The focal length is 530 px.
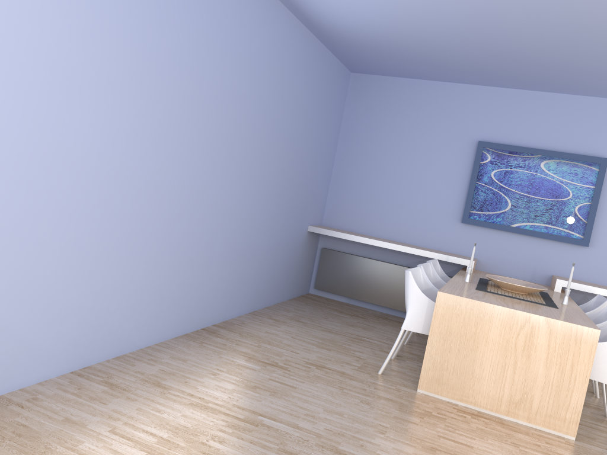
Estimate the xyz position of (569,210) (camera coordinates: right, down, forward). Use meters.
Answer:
(2.71, -0.17, 5.35)

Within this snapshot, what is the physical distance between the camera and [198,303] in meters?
4.04

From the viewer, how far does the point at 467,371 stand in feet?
11.6

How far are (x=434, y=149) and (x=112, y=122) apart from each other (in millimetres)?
3969

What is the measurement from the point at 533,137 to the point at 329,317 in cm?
285

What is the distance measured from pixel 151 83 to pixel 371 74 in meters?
3.66

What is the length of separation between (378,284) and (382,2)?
10.4 feet

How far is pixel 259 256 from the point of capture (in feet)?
16.1

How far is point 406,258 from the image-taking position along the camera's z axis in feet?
19.7

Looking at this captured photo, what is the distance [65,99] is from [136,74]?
52cm

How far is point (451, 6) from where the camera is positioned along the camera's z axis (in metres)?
3.73

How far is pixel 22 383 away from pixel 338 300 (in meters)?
4.11

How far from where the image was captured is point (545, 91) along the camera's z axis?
5.47 metres

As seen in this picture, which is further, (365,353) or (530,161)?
(530,161)

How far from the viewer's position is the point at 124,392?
110 inches

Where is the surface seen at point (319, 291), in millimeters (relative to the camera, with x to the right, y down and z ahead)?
(191, 774, 6388)

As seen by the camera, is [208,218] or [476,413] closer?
[476,413]

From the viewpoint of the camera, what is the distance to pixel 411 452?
271 cm

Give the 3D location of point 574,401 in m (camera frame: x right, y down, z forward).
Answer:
(1.70, 1.10, 3.30)

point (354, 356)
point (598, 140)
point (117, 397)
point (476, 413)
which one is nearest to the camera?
point (117, 397)

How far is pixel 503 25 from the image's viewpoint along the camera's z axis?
3900 mm

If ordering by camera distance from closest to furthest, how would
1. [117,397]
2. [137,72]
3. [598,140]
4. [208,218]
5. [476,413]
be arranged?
[117,397] < [137,72] < [476,413] < [208,218] < [598,140]
